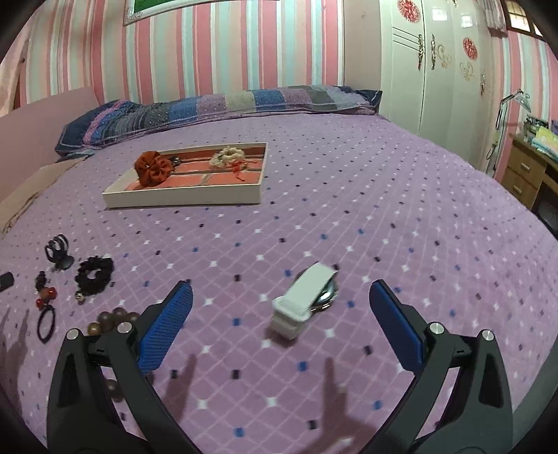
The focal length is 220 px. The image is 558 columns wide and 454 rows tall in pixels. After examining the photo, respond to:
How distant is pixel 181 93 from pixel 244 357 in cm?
190.9

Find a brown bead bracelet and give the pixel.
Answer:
(113,320)

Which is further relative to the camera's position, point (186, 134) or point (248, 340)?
point (186, 134)

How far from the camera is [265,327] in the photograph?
0.560ft

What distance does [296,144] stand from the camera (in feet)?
1.99

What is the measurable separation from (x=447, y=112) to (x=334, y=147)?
1512 mm

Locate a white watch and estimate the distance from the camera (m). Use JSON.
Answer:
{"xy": [307, 297], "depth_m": 0.155}

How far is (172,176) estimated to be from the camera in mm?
446

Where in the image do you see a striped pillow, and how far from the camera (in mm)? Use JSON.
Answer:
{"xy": [216, 104], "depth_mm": 1026}

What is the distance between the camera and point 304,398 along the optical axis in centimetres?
12.0

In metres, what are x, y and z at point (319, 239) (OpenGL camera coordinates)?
(0.051, -0.021, -0.263)

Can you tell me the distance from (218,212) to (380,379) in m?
0.30

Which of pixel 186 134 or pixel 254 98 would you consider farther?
pixel 254 98

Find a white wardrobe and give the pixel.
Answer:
(436, 69)

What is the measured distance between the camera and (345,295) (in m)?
0.20

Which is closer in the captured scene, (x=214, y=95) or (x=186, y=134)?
(x=186, y=134)

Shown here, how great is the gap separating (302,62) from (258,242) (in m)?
1.81

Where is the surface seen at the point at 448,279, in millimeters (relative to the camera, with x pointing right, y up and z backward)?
(200, -67, -189)

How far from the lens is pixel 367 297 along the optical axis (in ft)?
0.62

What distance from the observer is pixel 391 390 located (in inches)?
4.43

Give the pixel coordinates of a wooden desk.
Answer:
(527, 170)

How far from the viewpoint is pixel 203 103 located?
1018 mm
